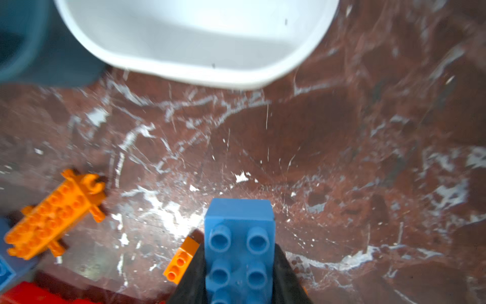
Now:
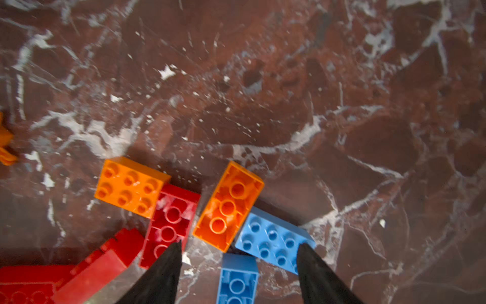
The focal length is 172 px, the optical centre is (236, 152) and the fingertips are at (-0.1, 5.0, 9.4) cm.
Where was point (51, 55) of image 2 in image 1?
[150, 143]
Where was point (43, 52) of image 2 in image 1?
[144, 139]
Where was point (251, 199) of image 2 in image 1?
out of view
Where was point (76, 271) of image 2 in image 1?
out of view
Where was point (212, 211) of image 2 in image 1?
out of view
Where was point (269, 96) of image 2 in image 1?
[329, 218]
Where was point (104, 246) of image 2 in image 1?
out of view
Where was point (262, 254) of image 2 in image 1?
out of view
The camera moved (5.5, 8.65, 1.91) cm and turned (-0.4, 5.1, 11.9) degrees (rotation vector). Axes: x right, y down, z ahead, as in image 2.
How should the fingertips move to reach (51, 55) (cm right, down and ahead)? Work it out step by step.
In image 1: (150, 143)
Lens distortion: small
With the camera's turn undone = (150, 143) rotated by (0.4, -5.1, -11.9) degrees = (130, 162)
Parallax in y = 162 - 55 = 107 px
Pixels from centre = 162 - 152 = 10 px
Depth = (focal length × move down - pixels from centre × move ahead) / parallax = (172 × 8.65 - 10 × 1.91) / 107 = (1487.8 - 19.1) / 107 = 1468.7 / 107 = 13.7 cm
Right of the camera ≈ -14.7 cm
Down from the camera ≈ -7.3 cm
Offset = (right, down, depth) - fingertips = (-14.7, -7.3, 13.7) - (-0.1, 5.0, 9.4) = (-14.6, -12.3, 4.3) cm
Between the fingers? no
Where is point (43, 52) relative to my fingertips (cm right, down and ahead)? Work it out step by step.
In image 1: (144, 139)
Lens distortion: small
With the camera's turn undone = (144, 139) rotated by (0.4, -5.1, -11.9) degrees = (122, 159)
Parallax in y = 159 - 52 = 107 px
Pixels from centre = 159 - 152 = 7 px
Depth = (focal length × move down - pixels from centre × move ahead) / parallax = (172 × 8.65 - 7 × 1.91) / 107 = (1487.8 - 13.37) / 107 = 1474.43 / 107 = 13.8 cm
Right of the camera ≈ -15.5 cm
Down from the camera ≈ -7.6 cm
Offset = (right, down, depth) - fingertips = (-15.5, -7.6, 13.8) - (-0.1, 5.0, 9.4) = (-15.4, -12.6, 4.4) cm
Between the fingers? no
